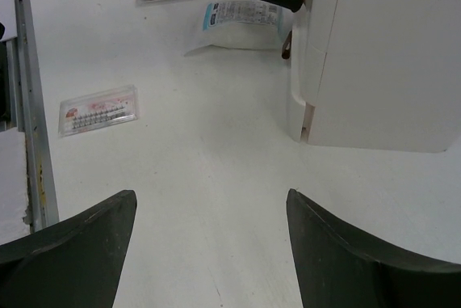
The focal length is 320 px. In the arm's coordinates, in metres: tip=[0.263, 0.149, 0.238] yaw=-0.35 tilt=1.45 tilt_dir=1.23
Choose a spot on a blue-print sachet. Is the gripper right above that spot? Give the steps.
Blue-print sachet: at (240, 17)
Spot straight below the gripper: (234, 290)
Gap right in the picture ≈ 0.016 m
Gap up in the picture ≈ 0.385 m
Picture right, in the arm's axes = (cos(yaw), sin(yaw)) = (cos(-0.35), sin(-0.35)) = (0.939, -0.343)
Picture up, in the arm's axes = (-sin(yaw), cos(yaw)) = (0.343, 0.939)
Move = gap right × picture right + gap up × picture up = 0.016 × (0.939, -0.343) + 0.385 × (0.343, 0.939) = (0.147, 0.356) m
New position = tip + move = (0.263, 0.149) + (0.147, 0.356) = (0.410, 0.505) m
Distance to move = √(0.147² + 0.356²) = 0.385 m
Lined up (within 0.02 m)? 0.385 ≥ 0.02, so no
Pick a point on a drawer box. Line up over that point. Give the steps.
Drawer box: at (385, 54)
Spot straight below the gripper: (234, 290)
Gap right in the picture ≈ 0.145 m
Gap up in the picture ≈ 0.166 m
Picture right, in the arm's axes = (cos(yaw), sin(yaw)) = (cos(-0.35), sin(-0.35)) = (0.939, -0.343)
Picture up, in the arm's axes = (-sin(yaw), cos(yaw)) = (0.343, 0.939)
Move = gap right × picture right + gap up × picture up = 0.145 × (0.939, -0.343) + 0.166 × (0.343, 0.939) = (0.193, 0.106) m
New position = tip + move = (0.263, 0.149) + (0.193, 0.106) = (0.456, 0.255) m
Distance to move = √(0.193² + 0.106²) = 0.220 m
Lined up already (within 0.02 m)? 0.220 ≥ 0.02, so no
